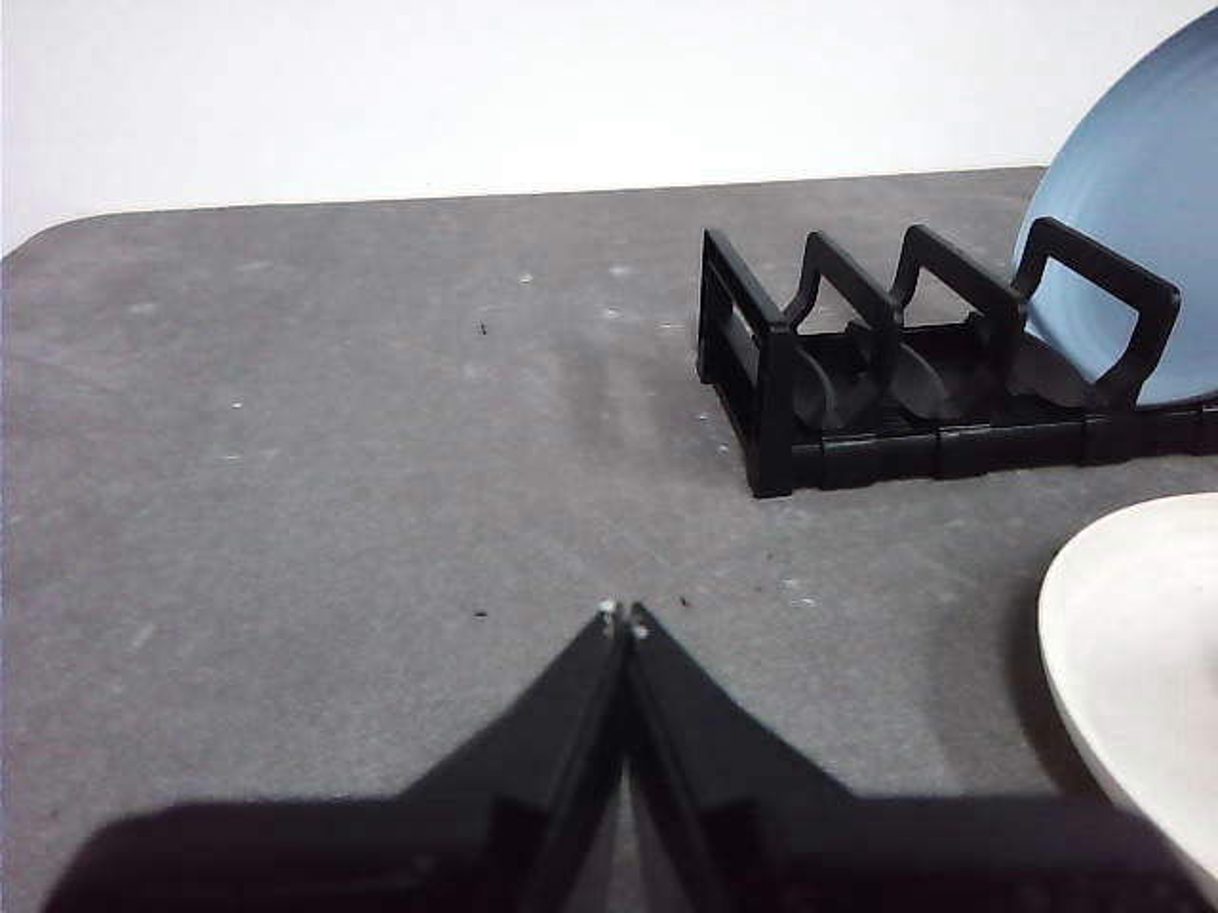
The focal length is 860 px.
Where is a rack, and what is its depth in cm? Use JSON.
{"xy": [864, 404], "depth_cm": 37.3}
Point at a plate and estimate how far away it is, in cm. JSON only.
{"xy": [1131, 588], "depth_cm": 29.6}
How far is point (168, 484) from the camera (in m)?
0.37
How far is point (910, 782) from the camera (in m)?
0.25
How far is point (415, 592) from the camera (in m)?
0.32
